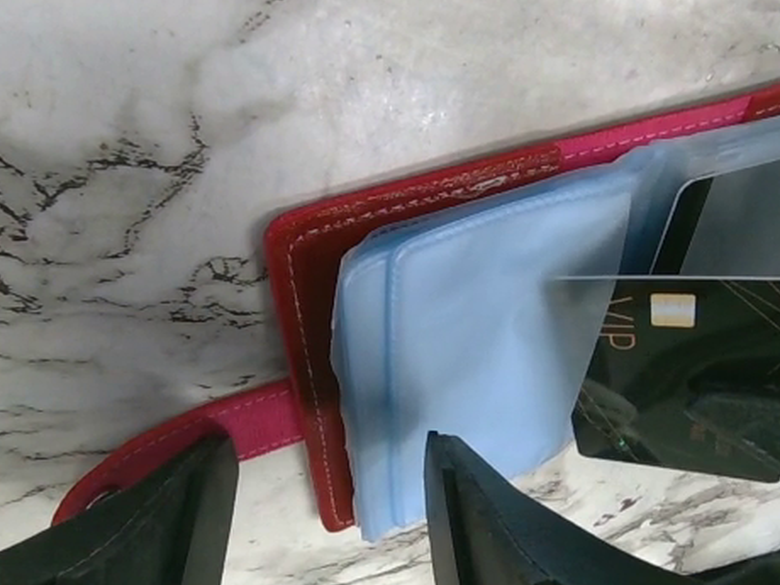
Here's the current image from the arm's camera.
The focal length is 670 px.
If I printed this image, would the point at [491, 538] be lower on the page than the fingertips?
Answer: yes
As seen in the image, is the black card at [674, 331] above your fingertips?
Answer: yes
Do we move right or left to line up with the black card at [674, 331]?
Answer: right
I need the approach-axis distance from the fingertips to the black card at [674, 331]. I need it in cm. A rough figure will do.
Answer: around 2 centimeters
